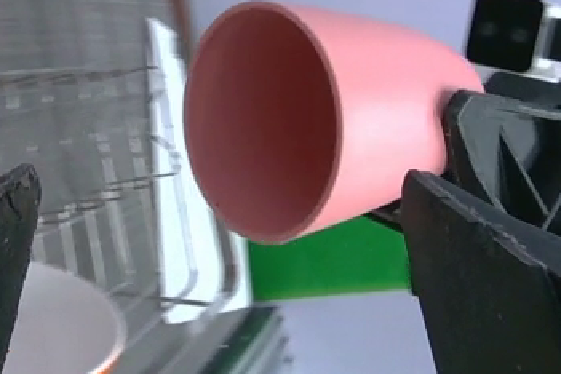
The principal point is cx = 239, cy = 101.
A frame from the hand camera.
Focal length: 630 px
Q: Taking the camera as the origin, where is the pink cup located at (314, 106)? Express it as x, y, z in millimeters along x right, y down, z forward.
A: (30, 2, 252)
